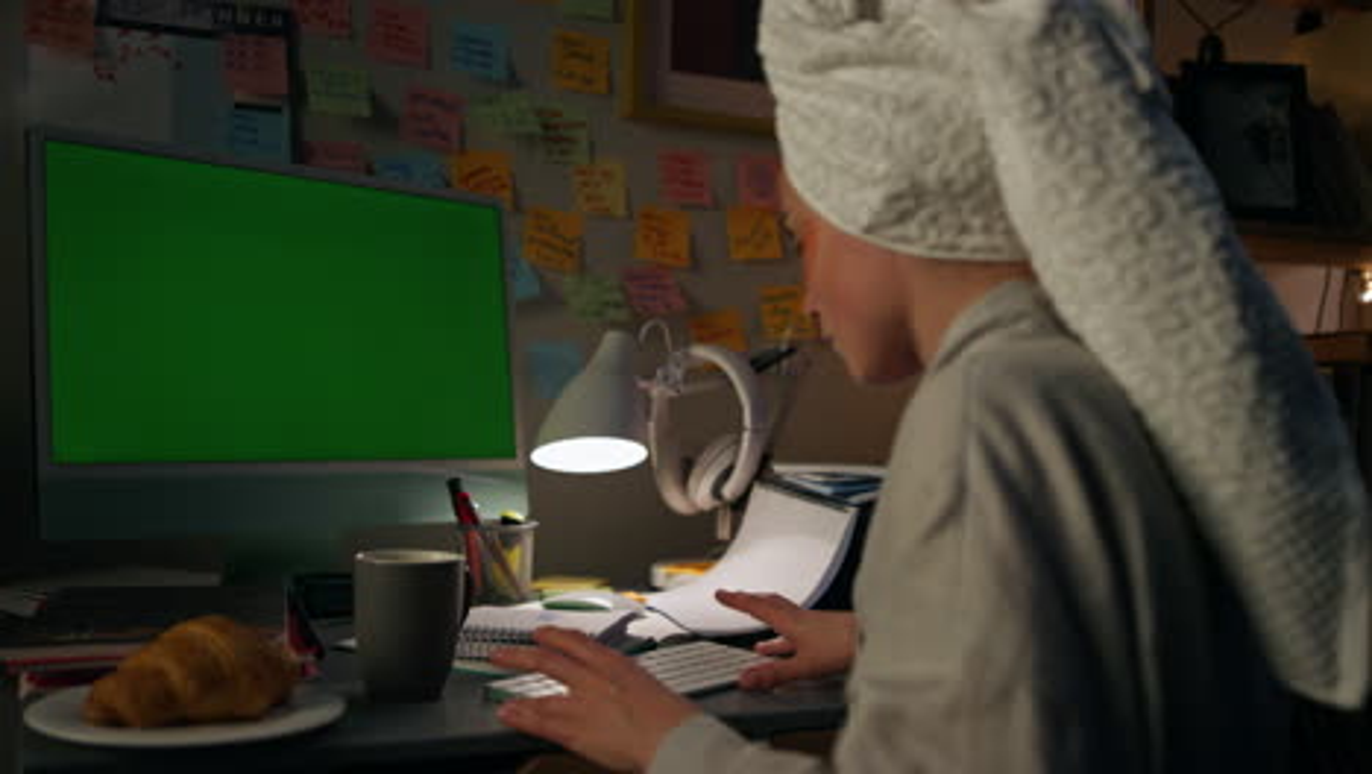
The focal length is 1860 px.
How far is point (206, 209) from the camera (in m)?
1.724
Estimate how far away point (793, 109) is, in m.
1.292
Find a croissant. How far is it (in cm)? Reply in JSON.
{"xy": [194, 678], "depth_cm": 126.7}
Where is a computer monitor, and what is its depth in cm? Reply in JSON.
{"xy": [259, 344], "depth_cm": 173.6}
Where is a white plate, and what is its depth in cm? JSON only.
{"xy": [180, 737], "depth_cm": 124.0}
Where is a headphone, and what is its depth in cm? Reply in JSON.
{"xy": [722, 452], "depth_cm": 200.8}
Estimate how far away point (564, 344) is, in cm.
216.7
